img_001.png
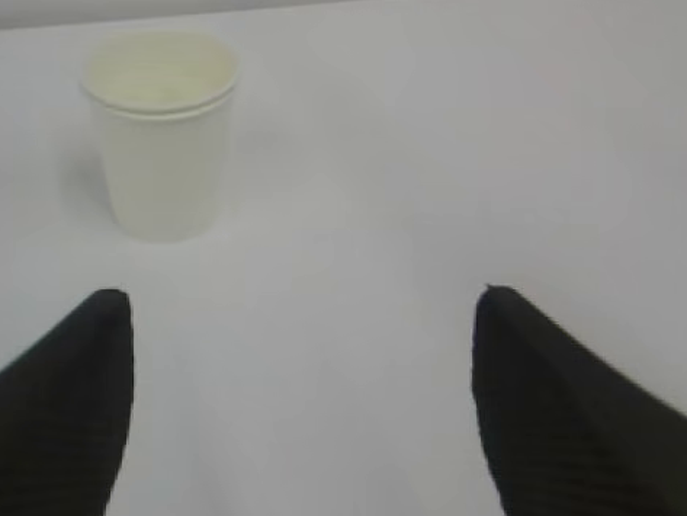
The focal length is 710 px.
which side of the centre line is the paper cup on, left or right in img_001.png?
left

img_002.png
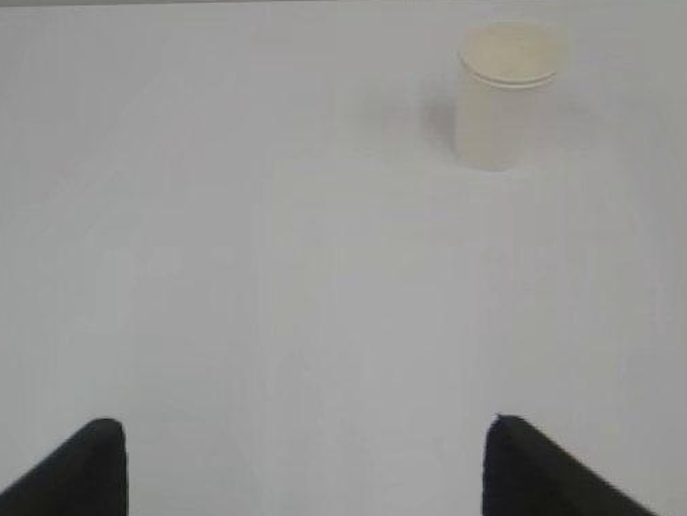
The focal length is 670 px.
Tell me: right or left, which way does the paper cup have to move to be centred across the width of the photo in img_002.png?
left

